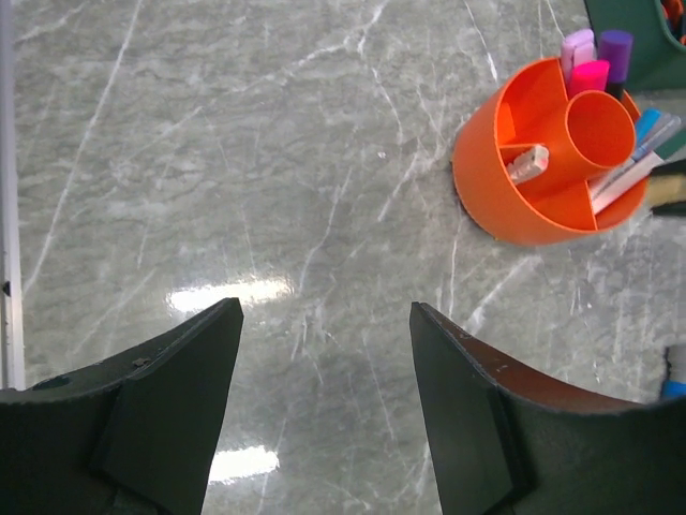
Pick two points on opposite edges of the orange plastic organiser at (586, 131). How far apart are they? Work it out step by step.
True size ≈ 14.9 cm
Opposite edges: (536, 62), (557, 242)
Size in pixels = sqrt((557 - 536)^2 + (242 - 62)^2) = 181 px
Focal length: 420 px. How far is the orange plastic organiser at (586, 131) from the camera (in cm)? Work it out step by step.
Depth = focal length * true size / size in pixels = 420 * 14.9 / 181 = 34.6 cm
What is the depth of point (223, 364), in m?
0.127
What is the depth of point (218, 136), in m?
0.388
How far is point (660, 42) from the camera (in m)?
0.392
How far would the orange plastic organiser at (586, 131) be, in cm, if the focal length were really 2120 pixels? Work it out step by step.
Depth = focal length * true size / size in pixels = 2120 * 14.9 / 181 = 174.5 cm
